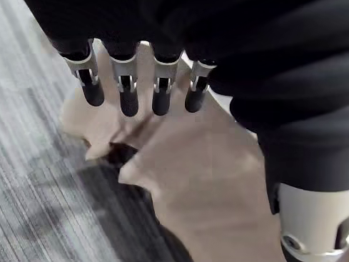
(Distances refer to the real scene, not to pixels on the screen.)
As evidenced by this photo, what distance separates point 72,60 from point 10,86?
0.58 m

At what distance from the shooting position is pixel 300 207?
2.69 inches

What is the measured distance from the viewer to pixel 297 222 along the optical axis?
71 mm

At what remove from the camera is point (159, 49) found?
0.13 meters

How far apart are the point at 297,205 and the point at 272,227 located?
0.20m

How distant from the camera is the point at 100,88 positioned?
0.16 m

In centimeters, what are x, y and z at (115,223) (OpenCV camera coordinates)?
(-16.3, 25.7, 58.9)

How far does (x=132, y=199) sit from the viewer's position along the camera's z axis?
0.63 meters

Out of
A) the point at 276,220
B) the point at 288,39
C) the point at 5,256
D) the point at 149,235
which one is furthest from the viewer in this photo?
the point at 149,235

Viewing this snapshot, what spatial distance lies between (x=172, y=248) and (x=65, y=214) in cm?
32.1

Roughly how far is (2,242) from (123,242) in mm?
276

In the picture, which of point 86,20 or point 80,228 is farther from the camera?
point 80,228

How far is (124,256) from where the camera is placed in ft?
1.89

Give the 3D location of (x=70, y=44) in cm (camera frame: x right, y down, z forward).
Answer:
(-4.9, -4.0, 10.2)

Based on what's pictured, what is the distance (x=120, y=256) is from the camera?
570 mm

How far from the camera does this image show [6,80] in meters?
0.57

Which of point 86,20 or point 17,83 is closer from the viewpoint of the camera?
point 86,20

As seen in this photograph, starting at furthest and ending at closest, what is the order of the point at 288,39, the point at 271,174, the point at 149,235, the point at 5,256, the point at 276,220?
the point at 149,235 > the point at 5,256 > the point at 276,220 > the point at 271,174 > the point at 288,39

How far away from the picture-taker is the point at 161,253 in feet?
2.03

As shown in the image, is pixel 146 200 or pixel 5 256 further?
pixel 146 200

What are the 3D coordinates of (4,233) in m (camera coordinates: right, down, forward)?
(-0.388, 0.235, 0.480)

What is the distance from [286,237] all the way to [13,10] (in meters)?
0.83
